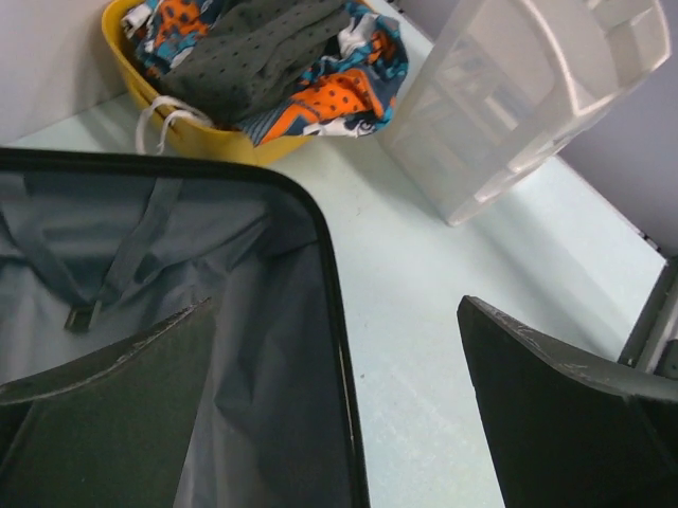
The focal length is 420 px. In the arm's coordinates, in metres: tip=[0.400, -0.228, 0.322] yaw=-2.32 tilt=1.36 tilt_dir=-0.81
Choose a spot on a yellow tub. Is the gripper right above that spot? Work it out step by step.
Yellow tub: pixel (194, 140)
Going straight down, the gripper lands at: (262, 405)
Offset right in the image: about -0.095 m
Offset up in the image: about 0.245 m
Image right, in the arm's axes = (cos(yaw), sin(yaw)) = (cos(-2.32), sin(-2.32)) = (-0.681, -0.732)
Image up, in the arm's axes = (-sin(yaw), cos(yaw)) = (0.732, -0.681)
Move = offset right * image right + offset up * image up = -0.095 * (-0.681, -0.732) + 0.245 * (0.732, -0.681) = (0.244, -0.097) m
Target = tip + move = (0.400, -0.228) + (0.244, -0.097) = (0.644, -0.325) m
Distance to move = sqrt(0.244^2 + (-0.097)^2) = 0.263 m
Lined up (within 0.02 m)? 0.263 >= 0.02, so no
